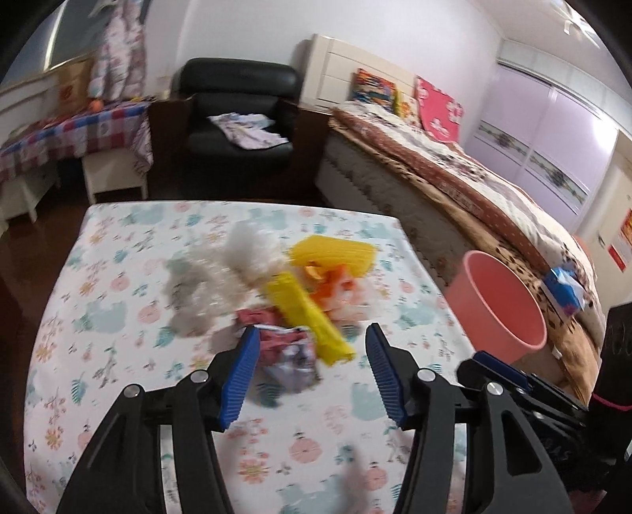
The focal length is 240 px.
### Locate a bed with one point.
(x=474, y=190)

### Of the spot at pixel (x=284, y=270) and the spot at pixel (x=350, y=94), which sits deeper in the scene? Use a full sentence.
Between the spot at pixel (x=284, y=270) and the spot at pixel (x=350, y=94), the more distant from the lens is the spot at pixel (x=350, y=94).

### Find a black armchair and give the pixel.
(x=237, y=115)

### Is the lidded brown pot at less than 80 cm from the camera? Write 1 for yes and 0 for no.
I don't see the lidded brown pot anywhere in the frame.

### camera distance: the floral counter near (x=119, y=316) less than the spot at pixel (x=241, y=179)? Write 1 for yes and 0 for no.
1

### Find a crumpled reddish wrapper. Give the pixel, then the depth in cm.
(x=277, y=340), 17.0 cm

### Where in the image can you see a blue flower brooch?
This photo doesn't show any blue flower brooch.

